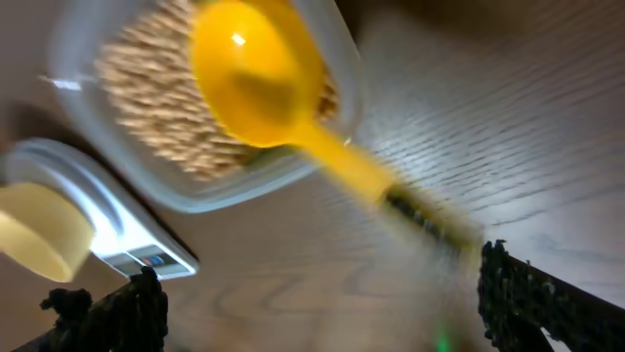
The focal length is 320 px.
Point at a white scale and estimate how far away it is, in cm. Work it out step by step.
Location: (133, 243)
Edges: (18, 144), (178, 277)
Size in pixels = √((178 - 18)² + (277 - 144)²) = 208 px
Actual size ≈ 22.2 cm
Distance = focal length · actual size / size in pixels = 320 · 22.2 / 208 = 34.2 cm
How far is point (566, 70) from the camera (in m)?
0.155
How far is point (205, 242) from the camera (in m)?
0.358
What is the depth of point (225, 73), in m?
0.155
